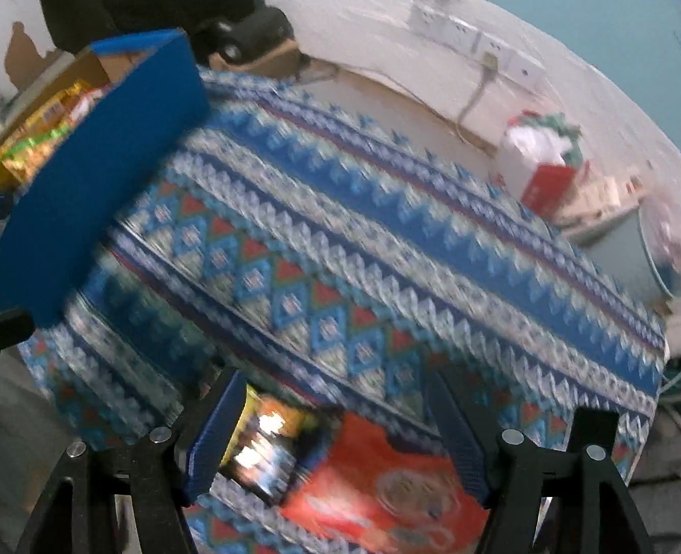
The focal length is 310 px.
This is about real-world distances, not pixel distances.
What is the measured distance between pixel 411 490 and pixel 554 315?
0.203 m

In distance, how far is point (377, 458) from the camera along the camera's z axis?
0.611 ft

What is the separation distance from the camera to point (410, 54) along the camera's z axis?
0.662 meters

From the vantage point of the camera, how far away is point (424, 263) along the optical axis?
26.5 cm

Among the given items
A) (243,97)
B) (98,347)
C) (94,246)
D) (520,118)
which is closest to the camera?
(98,347)

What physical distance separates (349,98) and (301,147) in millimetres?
679

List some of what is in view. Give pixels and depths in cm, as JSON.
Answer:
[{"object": "desk", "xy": [401, 250], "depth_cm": 26.7}, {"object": "blue-sided cardboard box", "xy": [91, 178], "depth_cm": 20.2}, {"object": "smaller dark packet", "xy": [264, 453], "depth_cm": 18.3}, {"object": "orange-red snack bag", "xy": [381, 499], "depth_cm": 16.9}, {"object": "white power strip", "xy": [477, 41], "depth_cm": 51.9}]

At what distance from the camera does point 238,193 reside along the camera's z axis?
0.872 feet

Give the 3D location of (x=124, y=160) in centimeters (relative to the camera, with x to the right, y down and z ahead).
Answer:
(-20.4, -11.4, 23.3)

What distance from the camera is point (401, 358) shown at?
243mm

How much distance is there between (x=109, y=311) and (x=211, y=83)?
29.2 centimetres

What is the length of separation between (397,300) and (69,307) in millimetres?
302

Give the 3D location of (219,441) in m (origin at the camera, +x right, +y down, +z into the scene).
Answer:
(-0.036, 0.049, 0.080)

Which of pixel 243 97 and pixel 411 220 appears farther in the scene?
pixel 243 97

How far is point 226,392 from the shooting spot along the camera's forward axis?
0.295 ft

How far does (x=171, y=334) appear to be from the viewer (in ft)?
0.741

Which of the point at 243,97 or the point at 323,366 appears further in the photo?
the point at 243,97

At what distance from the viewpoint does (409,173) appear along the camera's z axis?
275 millimetres
